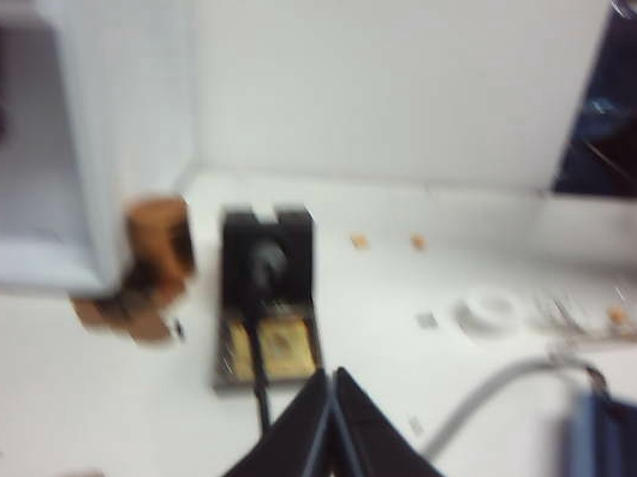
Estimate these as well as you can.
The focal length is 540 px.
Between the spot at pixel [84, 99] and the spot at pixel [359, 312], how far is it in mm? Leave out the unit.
243
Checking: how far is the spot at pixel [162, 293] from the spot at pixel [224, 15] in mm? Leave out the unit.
286
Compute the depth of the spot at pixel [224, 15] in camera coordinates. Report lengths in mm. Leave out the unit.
540
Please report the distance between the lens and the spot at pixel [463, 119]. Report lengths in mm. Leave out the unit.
587
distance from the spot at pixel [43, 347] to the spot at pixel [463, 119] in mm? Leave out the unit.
450
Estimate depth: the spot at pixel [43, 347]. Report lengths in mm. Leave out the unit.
376
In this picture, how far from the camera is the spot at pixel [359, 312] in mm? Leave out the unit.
425
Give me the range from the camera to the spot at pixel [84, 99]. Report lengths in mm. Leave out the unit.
336
